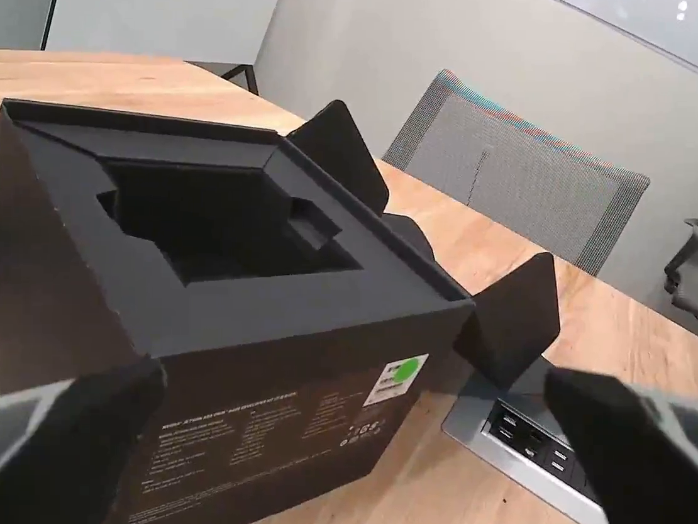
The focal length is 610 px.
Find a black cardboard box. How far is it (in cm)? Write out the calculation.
Pixel: (185, 243)
Opposite edges: (141, 114), (298, 502)
Size in the image = √((298 - 141)² + (502 - 114)²) = 419 px
Physical size ≈ 26.7 cm
Depth = focal length × physical size / size in the image = 610 × 26.7 / 419 = 38.9 cm
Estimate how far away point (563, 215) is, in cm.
107.8
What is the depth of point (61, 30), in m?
2.075
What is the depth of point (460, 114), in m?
1.166
